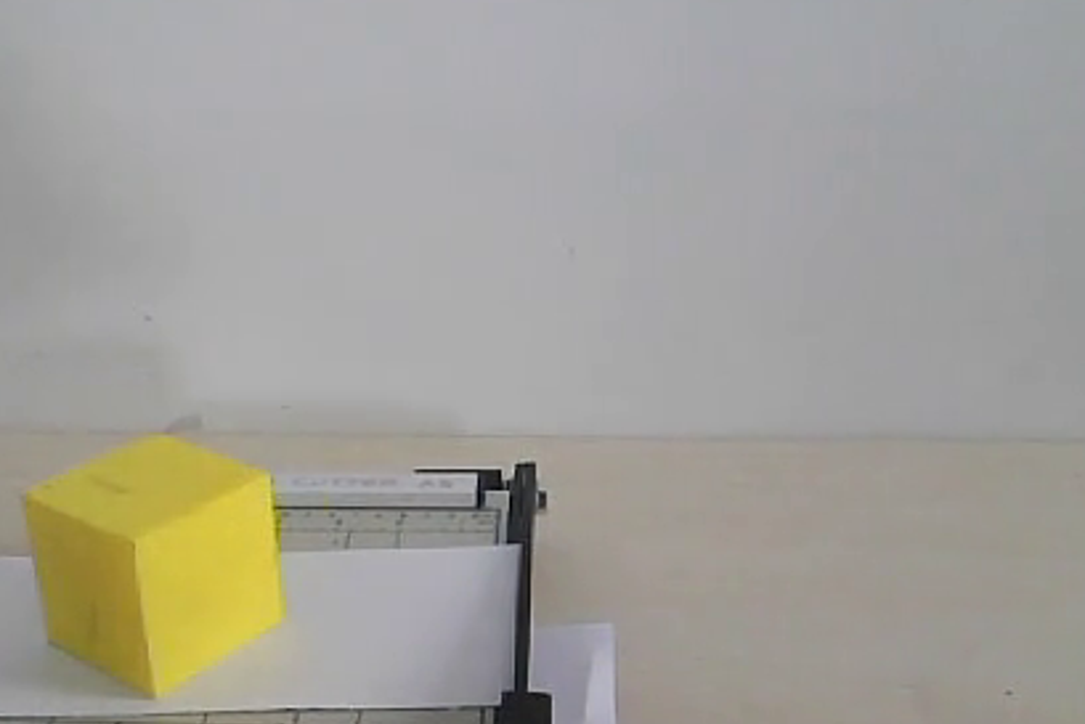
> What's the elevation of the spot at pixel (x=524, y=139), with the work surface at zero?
~6.1 in
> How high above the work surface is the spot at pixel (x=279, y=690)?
~1.5 in
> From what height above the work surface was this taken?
~11.4 in
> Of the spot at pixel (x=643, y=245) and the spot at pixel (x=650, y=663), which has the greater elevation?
the spot at pixel (x=643, y=245)
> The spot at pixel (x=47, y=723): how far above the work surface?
~1.4 in
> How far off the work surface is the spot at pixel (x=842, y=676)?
~0.0 in
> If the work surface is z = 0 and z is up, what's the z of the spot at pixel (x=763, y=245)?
~4.0 in
